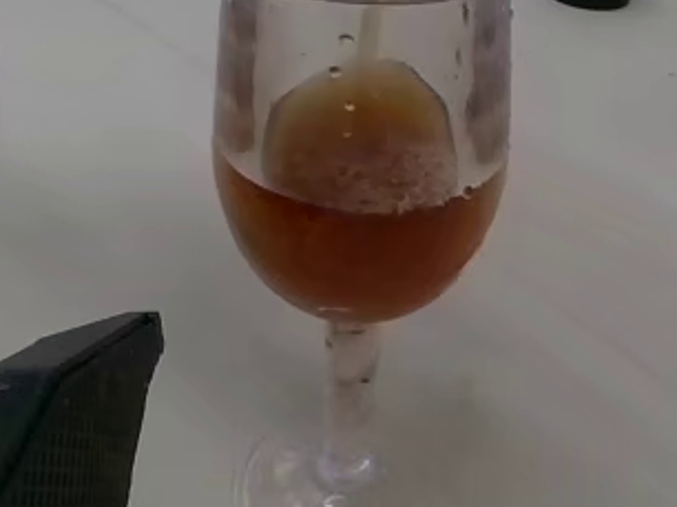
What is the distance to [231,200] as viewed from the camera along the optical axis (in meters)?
0.20

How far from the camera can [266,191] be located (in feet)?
0.63

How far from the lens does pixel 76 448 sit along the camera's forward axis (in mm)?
77

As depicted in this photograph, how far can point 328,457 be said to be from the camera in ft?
0.97

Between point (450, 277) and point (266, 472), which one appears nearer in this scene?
point (450, 277)

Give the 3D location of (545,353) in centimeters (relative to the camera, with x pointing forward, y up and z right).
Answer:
(34.2, -3.9, 8.2)

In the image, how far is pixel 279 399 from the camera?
31.6 centimetres

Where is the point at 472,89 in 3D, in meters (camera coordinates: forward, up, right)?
(0.186, 0.035, 0.029)

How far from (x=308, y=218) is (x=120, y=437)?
0.348 feet

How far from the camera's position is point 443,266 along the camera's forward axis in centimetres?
20.3

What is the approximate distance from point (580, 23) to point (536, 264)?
294 millimetres

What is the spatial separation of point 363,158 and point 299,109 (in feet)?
0.06

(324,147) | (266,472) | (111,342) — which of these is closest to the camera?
(111,342)

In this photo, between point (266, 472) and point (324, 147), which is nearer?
point (324, 147)

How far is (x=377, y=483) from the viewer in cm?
28.9

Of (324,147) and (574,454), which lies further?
(574,454)

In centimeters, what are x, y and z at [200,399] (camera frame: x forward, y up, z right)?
(31.4, -5.2, -4.9)

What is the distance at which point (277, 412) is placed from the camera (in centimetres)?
31.1

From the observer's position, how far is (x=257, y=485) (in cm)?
28.6

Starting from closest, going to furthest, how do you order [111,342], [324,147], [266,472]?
[111,342], [324,147], [266,472]

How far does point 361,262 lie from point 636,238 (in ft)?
0.83

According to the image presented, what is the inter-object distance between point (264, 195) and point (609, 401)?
0.615 ft
